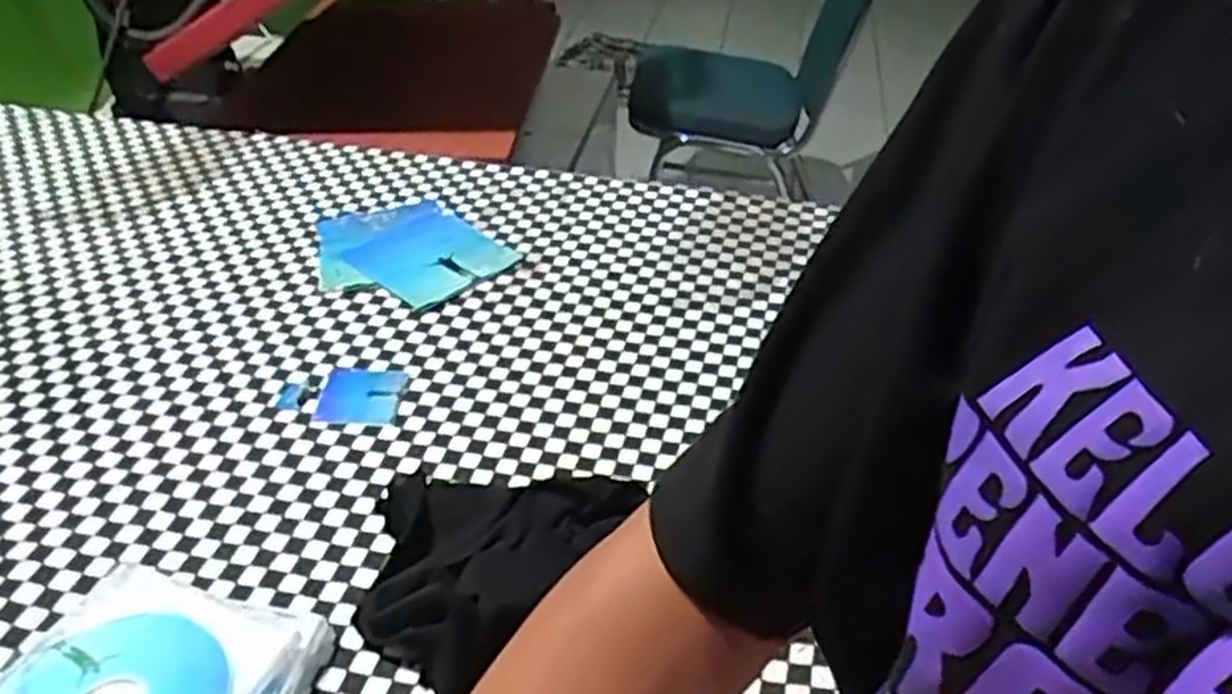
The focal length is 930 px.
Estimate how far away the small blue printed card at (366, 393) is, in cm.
70.8
